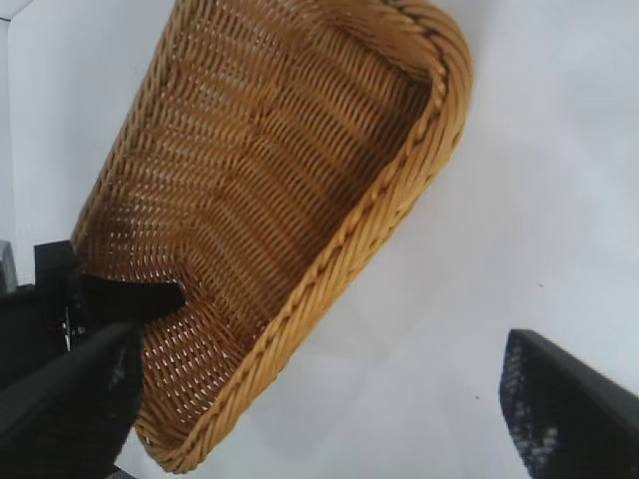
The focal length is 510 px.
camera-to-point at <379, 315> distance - 0.311 meters
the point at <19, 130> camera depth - 0.620 meters
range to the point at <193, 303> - 0.385 meters
